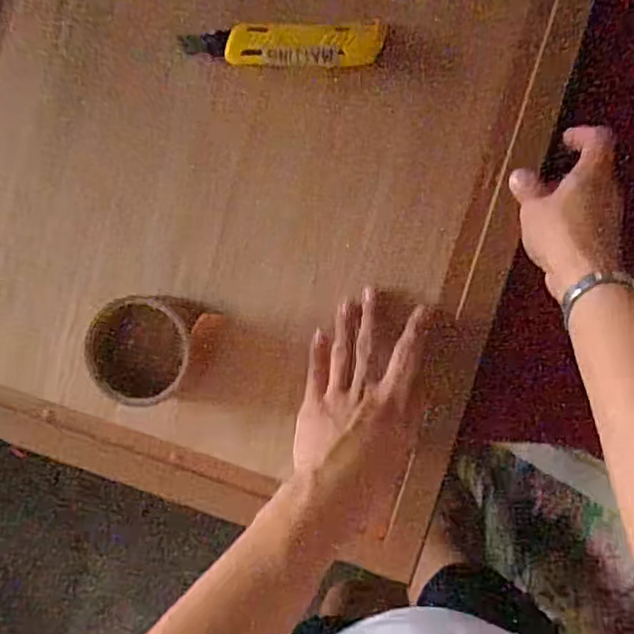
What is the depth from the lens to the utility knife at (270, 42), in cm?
50.2
